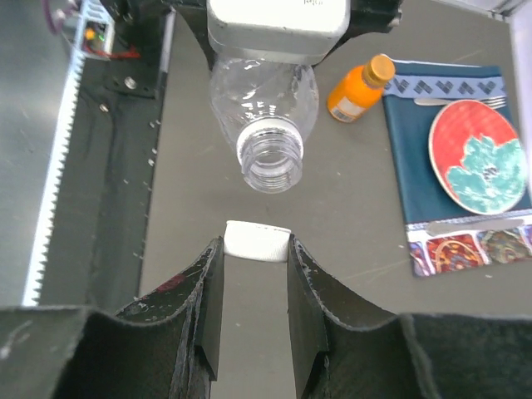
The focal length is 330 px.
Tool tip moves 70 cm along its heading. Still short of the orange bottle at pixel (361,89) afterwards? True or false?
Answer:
false
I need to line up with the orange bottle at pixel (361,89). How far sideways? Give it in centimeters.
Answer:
Maybe 14.4 cm to the right.
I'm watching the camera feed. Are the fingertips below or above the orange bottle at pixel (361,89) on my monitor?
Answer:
The fingertips appear below the orange bottle at pixel (361,89) in the picture.
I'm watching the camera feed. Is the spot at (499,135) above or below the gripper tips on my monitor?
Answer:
The spot at (499,135) appears above the gripper tips in the frame.
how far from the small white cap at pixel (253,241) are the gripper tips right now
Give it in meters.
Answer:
0.009 m in a straight line.
